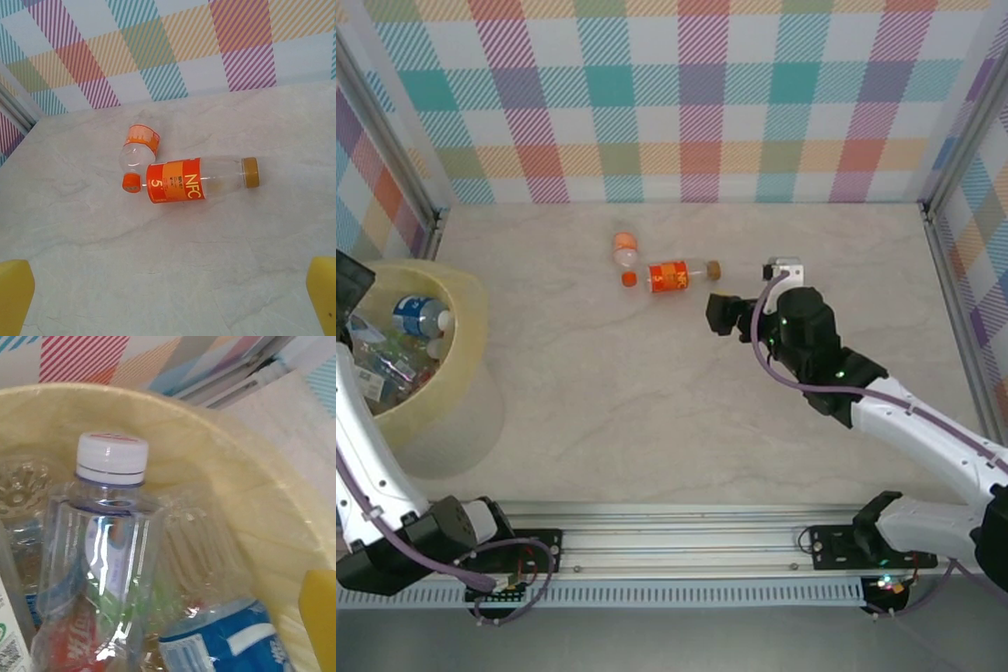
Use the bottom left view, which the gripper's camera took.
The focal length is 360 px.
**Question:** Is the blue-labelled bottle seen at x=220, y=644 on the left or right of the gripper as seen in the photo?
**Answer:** right

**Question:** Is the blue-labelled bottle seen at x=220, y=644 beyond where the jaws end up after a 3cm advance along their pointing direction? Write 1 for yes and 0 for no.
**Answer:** 1

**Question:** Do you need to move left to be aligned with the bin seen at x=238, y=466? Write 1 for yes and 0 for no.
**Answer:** 0

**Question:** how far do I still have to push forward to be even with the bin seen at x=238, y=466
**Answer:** 4.2in

